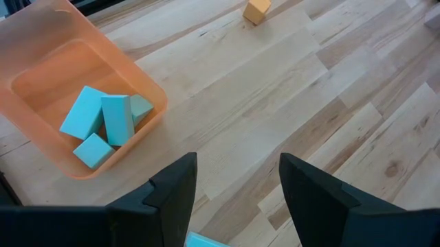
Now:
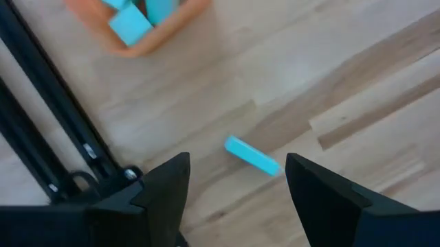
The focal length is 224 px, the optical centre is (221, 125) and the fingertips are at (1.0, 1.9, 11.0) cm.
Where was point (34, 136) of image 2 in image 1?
out of view
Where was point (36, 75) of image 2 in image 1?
out of view
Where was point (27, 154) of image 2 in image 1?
out of view
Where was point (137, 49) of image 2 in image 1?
[100, 169]
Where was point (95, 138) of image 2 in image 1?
out of view
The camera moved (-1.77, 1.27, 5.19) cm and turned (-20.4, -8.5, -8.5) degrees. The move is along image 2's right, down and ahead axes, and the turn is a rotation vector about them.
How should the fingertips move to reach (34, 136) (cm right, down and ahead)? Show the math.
Match in image 1: out of view, so can't triangulate
Estimated depth ~ 23.3 cm
Right of the camera ~ -19.8 cm
Down from the camera ~ 1.2 cm
From the fingertips = (right, down, depth) - fingertips = (-19.8, 1.2, 23.3) - (1.0, 1.9, 11.0) = (-20.8, -0.7, 12.3) cm
Is that point where the fingertips would close? no
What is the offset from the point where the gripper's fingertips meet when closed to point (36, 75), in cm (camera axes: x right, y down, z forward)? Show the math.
Match in image 1: out of view, so can't triangulate
Estimated depth ~ 22.3 cm
Right of the camera ~ -18.7 cm
Down from the camera ~ -5.1 cm
From the fingertips = (right, down, depth) - fingertips = (-18.7, -5.1, 22.3) - (1.0, 1.9, 11.0) = (-19.7, -7.0, 11.3) cm
Is that point where the fingertips would close? no
